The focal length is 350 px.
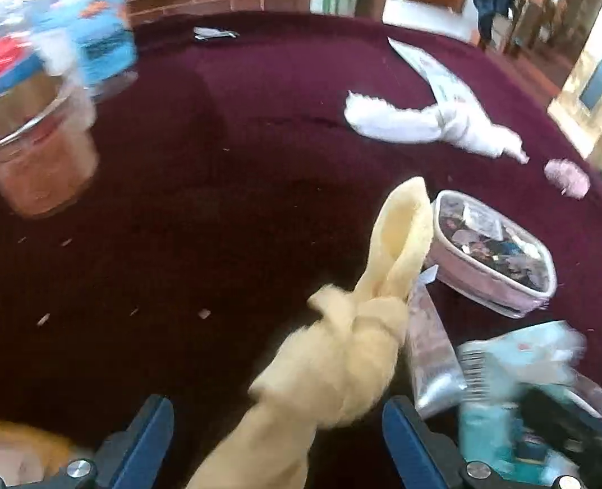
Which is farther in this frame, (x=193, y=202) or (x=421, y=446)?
(x=193, y=202)

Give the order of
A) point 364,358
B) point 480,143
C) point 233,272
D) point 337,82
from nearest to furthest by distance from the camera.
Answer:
point 364,358
point 233,272
point 480,143
point 337,82

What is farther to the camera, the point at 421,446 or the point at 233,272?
the point at 233,272

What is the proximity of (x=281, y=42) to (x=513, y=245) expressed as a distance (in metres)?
0.370

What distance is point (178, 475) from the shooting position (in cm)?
13.0

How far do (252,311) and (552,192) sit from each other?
1.113 feet

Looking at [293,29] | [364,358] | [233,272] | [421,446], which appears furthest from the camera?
[293,29]

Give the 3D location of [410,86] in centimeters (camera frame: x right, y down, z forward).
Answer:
(13.2, -19.4, 37.2)

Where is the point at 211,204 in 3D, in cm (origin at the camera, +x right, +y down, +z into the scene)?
(-5.9, -2.8, 22.7)

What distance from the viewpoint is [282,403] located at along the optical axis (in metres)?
0.126

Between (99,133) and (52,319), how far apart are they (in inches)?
7.20

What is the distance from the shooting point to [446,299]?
0.206 m

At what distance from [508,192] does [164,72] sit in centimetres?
37.4

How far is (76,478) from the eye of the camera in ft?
0.180

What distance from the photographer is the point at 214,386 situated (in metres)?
0.159

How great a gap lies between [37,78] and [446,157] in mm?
326

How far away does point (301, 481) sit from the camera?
0.128 meters

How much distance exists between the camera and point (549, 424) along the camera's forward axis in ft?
0.351

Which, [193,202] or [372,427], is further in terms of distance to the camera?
[193,202]

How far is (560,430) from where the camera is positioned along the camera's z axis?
100 mm

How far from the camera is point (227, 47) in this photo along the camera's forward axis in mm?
379

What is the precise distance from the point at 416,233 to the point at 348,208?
7.6 cm

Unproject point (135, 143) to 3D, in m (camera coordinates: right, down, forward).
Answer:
(-0.136, -0.090, 0.259)
